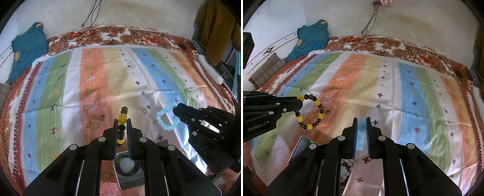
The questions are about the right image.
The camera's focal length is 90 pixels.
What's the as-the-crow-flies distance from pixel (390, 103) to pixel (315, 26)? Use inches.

44.3 in.

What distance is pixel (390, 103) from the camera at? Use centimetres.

31.4 cm.

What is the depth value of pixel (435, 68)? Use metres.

0.532 m.

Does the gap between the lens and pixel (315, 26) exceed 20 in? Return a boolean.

True

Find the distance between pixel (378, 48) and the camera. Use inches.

25.7 in.

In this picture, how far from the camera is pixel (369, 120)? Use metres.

0.111 m.

